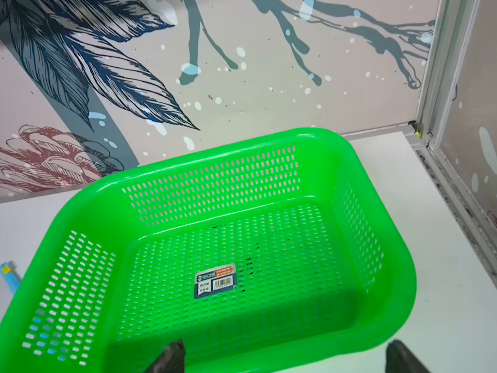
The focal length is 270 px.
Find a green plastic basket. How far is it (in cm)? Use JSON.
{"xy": [272, 206], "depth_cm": 41.2}
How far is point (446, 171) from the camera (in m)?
0.475
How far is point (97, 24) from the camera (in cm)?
39.5
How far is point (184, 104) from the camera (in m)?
0.484
